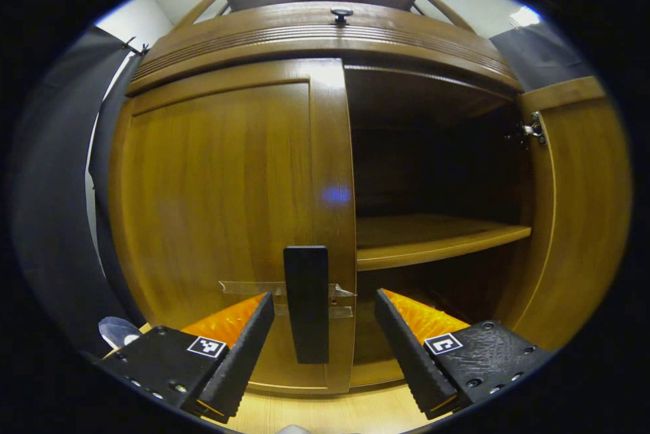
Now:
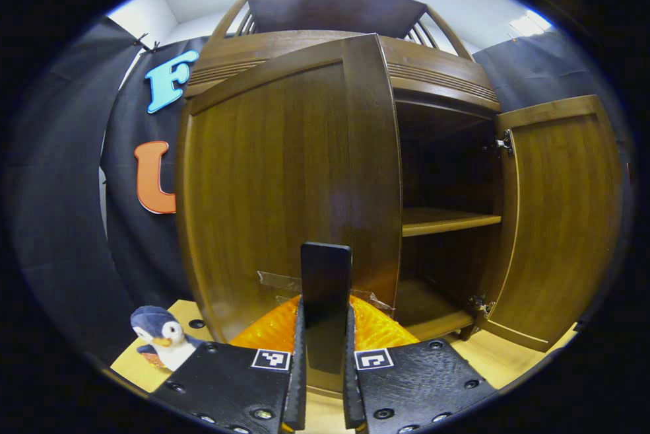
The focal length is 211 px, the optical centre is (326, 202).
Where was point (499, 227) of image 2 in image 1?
[529, 242]
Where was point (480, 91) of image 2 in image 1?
[493, 64]
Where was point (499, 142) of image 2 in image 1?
[527, 129]
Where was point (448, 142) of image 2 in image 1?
[460, 133]
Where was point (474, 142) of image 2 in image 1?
[493, 131]
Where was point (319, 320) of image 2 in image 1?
moved
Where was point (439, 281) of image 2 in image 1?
[449, 301]
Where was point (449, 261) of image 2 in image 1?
[461, 280]
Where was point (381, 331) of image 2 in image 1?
on the gripper
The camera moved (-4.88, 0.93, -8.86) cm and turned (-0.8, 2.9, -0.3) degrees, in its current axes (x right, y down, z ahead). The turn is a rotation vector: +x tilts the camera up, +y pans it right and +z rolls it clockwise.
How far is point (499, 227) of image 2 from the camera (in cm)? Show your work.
In image 1: (529, 242)
Lens distortion: too large to triangulate
Depth by eye ≈ 28.6 cm
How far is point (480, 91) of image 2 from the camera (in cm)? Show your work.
In image 1: (493, 64)
Lens distortion: too large to triangulate
Depth by eye ≈ 25.8 cm
